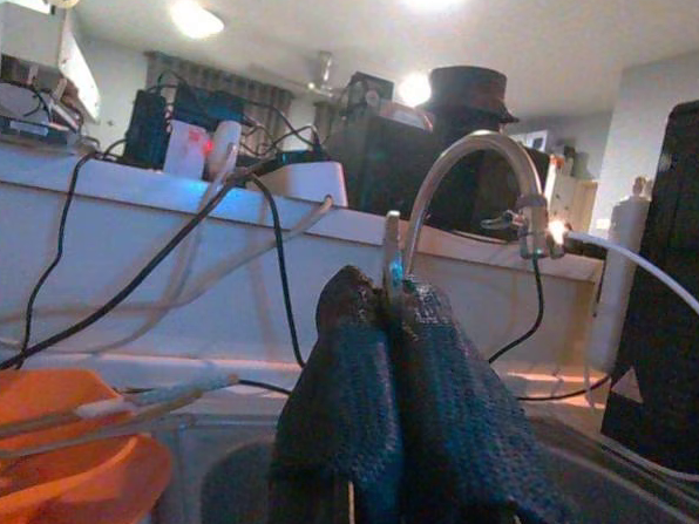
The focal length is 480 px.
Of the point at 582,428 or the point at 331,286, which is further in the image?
the point at 582,428

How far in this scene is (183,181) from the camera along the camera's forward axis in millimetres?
469

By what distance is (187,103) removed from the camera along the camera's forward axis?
0.524 meters

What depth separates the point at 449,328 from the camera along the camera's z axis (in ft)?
0.244

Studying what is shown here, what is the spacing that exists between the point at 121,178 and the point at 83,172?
32mm

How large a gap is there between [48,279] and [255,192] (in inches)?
8.40

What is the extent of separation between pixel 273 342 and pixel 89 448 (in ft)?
0.855

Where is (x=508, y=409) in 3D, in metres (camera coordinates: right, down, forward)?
(0.021, 0.020, 0.062)

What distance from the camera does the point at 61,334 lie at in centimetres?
40.2

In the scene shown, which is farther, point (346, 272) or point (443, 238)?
point (443, 238)

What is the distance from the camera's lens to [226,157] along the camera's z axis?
0.492 m

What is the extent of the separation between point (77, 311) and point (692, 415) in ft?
2.182

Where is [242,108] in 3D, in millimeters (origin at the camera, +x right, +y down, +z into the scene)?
(-124, -176, 540)

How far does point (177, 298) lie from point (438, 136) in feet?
1.463

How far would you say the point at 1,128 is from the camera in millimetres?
377

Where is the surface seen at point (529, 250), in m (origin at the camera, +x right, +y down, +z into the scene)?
(0.146, -0.009, 0.384)

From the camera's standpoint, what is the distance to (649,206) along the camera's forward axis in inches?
24.06

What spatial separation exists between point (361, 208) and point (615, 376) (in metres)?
0.400

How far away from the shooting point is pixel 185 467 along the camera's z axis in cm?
38.1

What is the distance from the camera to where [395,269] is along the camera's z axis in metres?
0.090

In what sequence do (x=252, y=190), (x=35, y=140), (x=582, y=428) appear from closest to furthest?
(x=35, y=140), (x=252, y=190), (x=582, y=428)

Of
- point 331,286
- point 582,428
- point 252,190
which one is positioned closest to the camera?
point 331,286

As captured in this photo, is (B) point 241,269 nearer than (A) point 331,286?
No
